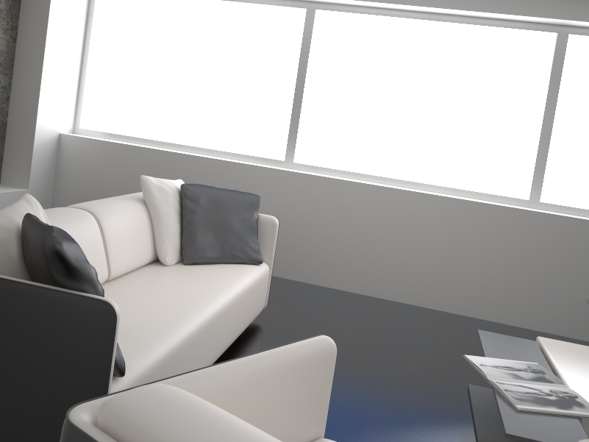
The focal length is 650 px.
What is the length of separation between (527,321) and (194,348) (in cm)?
305

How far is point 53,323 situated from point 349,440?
1.37 metres

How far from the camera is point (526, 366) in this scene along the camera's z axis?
117 inches

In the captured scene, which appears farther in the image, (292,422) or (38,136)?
(38,136)

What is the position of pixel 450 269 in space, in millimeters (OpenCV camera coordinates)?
(1181, 363, 4995)

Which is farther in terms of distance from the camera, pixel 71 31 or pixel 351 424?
pixel 71 31

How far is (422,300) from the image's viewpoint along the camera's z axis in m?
5.07

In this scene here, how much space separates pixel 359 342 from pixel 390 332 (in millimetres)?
377

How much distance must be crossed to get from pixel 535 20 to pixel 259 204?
254cm

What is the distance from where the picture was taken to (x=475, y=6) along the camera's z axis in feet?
15.5

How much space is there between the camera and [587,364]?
320 cm

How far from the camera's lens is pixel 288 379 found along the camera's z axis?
5.67ft

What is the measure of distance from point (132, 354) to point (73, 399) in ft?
1.10

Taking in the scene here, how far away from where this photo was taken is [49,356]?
195 cm

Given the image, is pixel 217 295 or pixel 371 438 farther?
pixel 217 295

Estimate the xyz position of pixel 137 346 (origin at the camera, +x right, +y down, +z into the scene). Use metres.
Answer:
(-0.56, 0.44, 2.35)

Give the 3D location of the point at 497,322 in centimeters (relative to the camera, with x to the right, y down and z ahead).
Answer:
(151, 75, 496)

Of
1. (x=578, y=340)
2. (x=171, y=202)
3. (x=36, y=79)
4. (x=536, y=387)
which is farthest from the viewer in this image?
(x=36, y=79)

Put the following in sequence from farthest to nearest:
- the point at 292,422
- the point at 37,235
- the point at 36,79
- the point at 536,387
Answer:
the point at 36,79 → the point at 536,387 → the point at 37,235 → the point at 292,422

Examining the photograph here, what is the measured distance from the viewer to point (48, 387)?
6.45 ft

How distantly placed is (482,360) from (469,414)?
0.38 meters

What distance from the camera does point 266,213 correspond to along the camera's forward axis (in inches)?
208

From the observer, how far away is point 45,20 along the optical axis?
5171mm
